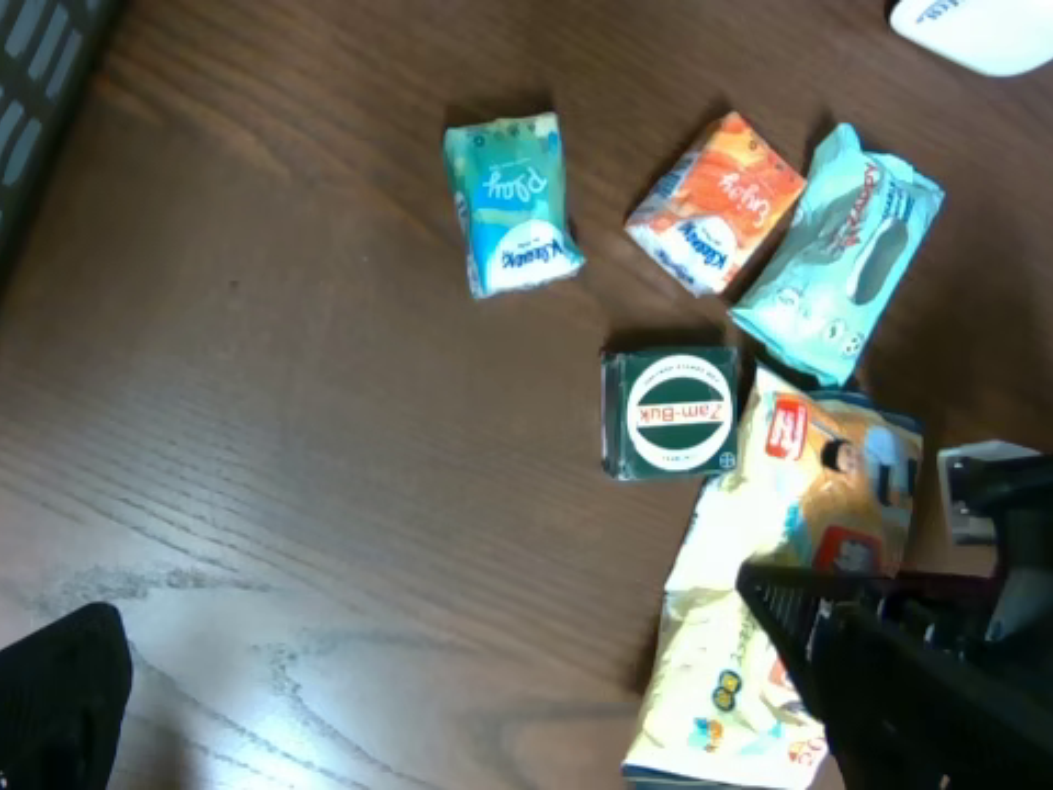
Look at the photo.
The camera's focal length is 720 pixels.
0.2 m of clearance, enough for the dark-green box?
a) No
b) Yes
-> b
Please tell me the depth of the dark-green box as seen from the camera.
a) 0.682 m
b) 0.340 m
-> b
